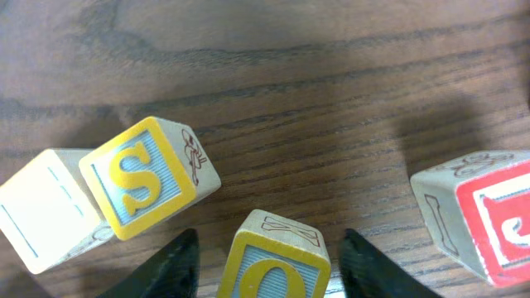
Q1. With depth held fixed, what translation aligns the gripper with the cube seen at [472, 190] in m?
A1. Right 0.06 metres, up 0.03 metres.

Q2. Measure the gap from the fingertips to the block seen at [278, 267]. (in m)
A2. About 0.02 metres.

